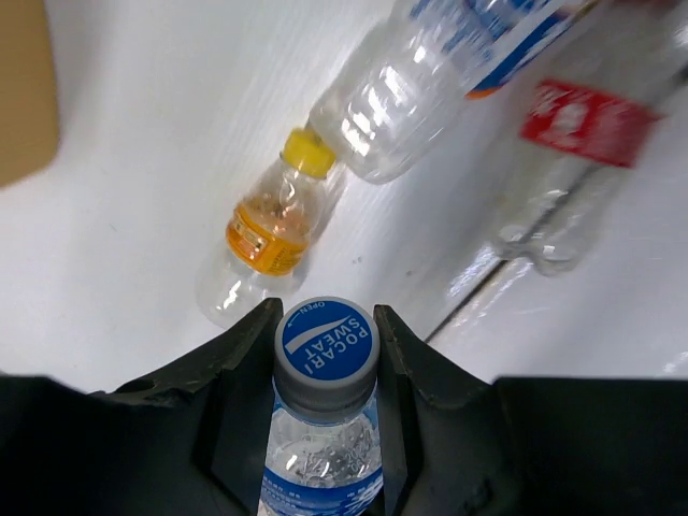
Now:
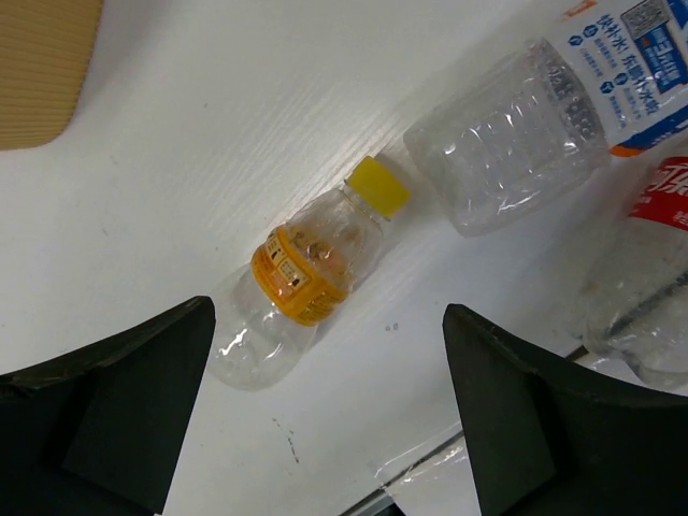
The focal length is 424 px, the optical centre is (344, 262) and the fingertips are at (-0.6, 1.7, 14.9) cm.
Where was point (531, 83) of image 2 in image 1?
[392, 53]
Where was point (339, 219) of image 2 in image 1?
[283, 187]
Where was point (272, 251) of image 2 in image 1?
[236, 224]
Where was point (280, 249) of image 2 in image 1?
[241, 222]
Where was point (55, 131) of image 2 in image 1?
[50, 156]
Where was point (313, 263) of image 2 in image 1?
[271, 226]
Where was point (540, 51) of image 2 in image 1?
[395, 22]
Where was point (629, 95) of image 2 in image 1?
[468, 49]
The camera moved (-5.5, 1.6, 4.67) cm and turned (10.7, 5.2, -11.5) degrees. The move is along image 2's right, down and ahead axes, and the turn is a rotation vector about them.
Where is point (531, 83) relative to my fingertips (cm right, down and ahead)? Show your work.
Match in image 1: (392, 53)
Lens distortion: small
Corrected for the turn = (392, 53) rotated by (-10.7, -5.2, 11.5) degrees = (382, 154)
Parallax in x = 382 - 531 = -149 px
Pixels from centre = 382 - 344 = 38 px
Depth = (focal length · move right - pixels from centre · move ahead) / parallax = (424 · (-5.5) - 38 · 4.67) / (-149) = (-2332 - 177.46) / (-149) = -2509.46 / (-149) = 16.8 cm
Right of the camera = (x - centre x) · depth / focal length = (531 - 344) · 16.8 / 424 = 7.4 cm
Down from the camera = (y - centre y) · depth / focal length = (83 - 262) · 16.8 / 424 = -7.1 cm
Offset = (right, down, depth) - fingertips = (7.4, -7.1, 16.8) - (-0.6, 1.7, 14.9) = (8.0, -8.8, 1.9) cm
Between the fingers? no
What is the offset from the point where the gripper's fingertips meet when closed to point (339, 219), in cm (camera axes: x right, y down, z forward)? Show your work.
Match in image 1: (283, 187)
Lens distortion: small
Corrected for the turn = (283, 187) rotated by (-10.7, -5.2, 11.5) degrees = (253, 251)
Parallax in x = 253 - 339 = -86 px
Pixels from centre = 253 - 344 = -91 px
Depth = (focal length · move right - pixels from centre · move ahead) / parallax = (424 · (-5.5) - (-91) · 4.67) / (-86) = (-2332 - (-424.97)) / (-86) = -1907.03 / (-86) = 22.2 cm
Right of the camera = (x - centre x) · depth / focal length = (339 - 344) · 22.2 / 424 = -0.3 cm
Down from the camera = (y - centre y) · depth / focal length = (219 - 262) · 22.2 / 424 = -2.3 cm
Offset = (right, down, depth) - fingertips = (-0.3, -2.3, 22.2) - (-0.6, 1.7, 14.9) = (0.3, -4.0, 7.3) cm
Between the fingers? no
